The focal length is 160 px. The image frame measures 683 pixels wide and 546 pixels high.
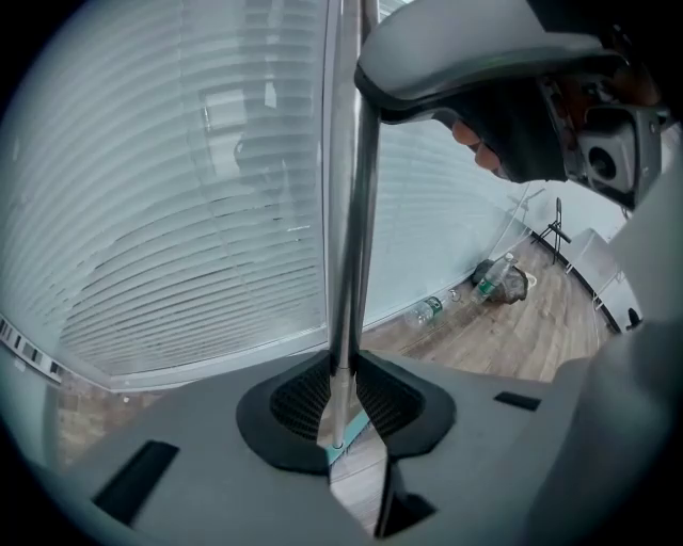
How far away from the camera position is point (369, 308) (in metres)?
0.610

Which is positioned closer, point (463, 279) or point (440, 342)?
point (440, 342)

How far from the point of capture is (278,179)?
202 mm

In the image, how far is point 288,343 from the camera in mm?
512

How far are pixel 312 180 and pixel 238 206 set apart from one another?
115 millimetres

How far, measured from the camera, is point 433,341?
2.092 ft

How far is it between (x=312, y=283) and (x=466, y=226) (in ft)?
2.019

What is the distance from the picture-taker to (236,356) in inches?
17.59

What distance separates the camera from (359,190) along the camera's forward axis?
2.70 inches

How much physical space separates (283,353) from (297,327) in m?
0.143

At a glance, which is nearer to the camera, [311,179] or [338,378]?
[338,378]

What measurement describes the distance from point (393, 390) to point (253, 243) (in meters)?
0.276

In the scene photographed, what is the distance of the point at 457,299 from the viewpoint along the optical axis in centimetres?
81.5

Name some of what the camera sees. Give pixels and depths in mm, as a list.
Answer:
- silver metal broom pole (349, 212): 73 mm

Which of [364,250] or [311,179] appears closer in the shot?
[364,250]

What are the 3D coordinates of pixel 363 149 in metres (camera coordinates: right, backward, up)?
(0.009, -0.062, 0.056)

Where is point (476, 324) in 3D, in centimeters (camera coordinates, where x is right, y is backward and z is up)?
(71.8, -69.7, -28.0)

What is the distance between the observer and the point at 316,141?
184 mm
